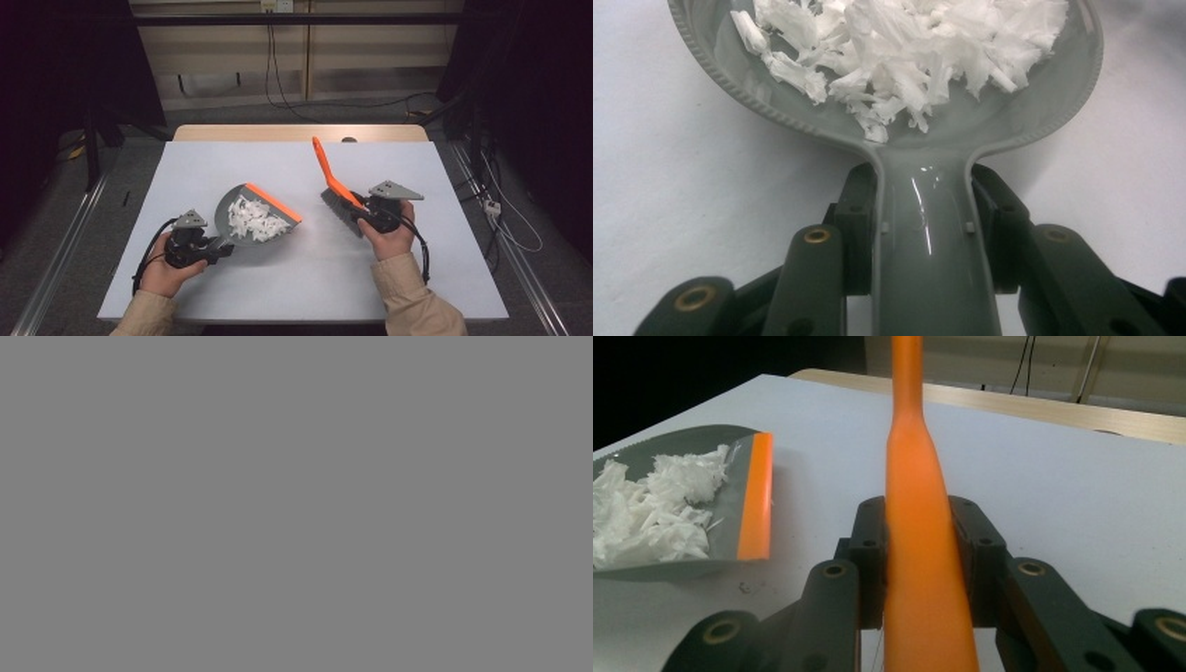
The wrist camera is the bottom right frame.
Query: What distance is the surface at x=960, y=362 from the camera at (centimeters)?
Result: 136.6 centimeters
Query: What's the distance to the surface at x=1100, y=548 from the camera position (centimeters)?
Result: 20.1 centimeters
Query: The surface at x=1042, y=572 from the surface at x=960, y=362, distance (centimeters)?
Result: 148.1 centimeters
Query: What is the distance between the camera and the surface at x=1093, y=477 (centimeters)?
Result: 25.2 centimeters
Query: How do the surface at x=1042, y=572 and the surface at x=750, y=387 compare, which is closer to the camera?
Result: the surface at x=1042, y=572
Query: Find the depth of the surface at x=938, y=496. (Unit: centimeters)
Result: 10.6 centimeters
